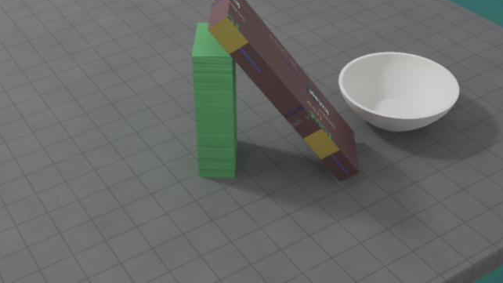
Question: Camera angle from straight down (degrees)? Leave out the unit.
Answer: 51

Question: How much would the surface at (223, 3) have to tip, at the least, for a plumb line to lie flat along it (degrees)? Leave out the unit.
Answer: 54

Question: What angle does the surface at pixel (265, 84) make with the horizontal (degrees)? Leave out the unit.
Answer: 90

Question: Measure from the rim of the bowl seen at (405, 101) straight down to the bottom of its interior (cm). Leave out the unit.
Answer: 4.7

